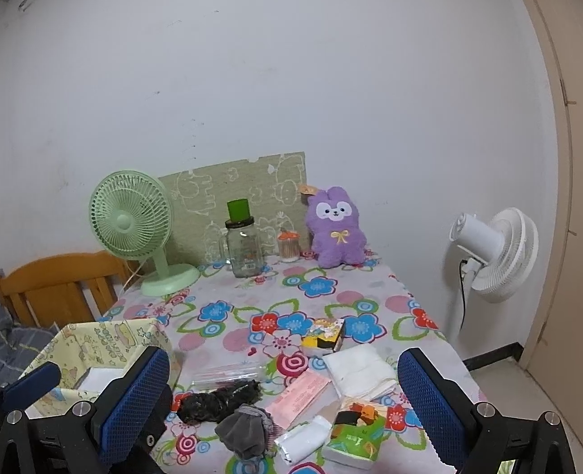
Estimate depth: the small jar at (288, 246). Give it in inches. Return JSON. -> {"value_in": 28.5}
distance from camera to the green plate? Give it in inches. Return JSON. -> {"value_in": null}
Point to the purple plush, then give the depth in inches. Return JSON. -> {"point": [335, 228], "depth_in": 26.5}
